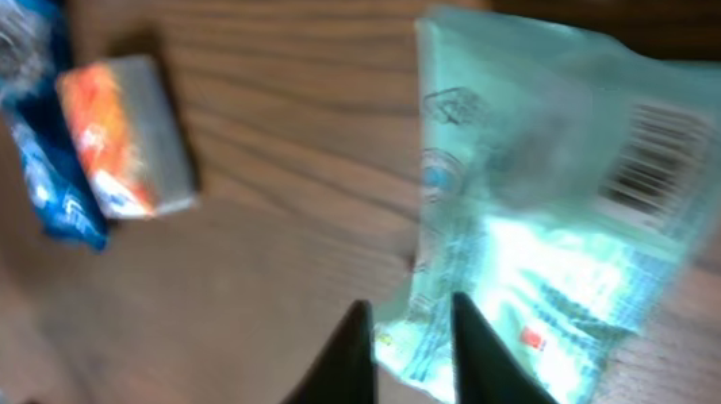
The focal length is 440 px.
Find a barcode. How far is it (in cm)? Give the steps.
Location: (663, 154)
Edge pixels: (632, 223), (680, 110)
Apparent span = √((680 - 632)² + (223 - 110)²) = 123 px
Physical span ≈ 2.6 cm
Distance from the camera = focal length × physical span / apparent span = 440 × 2.6 / 123 = 9.3 cm
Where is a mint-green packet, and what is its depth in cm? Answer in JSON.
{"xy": [597, 145], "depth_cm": 9.8}
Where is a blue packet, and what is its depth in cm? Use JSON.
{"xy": [16, 10], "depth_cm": 21.9}
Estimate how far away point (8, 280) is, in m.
0.456
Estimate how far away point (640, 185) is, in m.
0.096
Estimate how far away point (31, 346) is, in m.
0.490
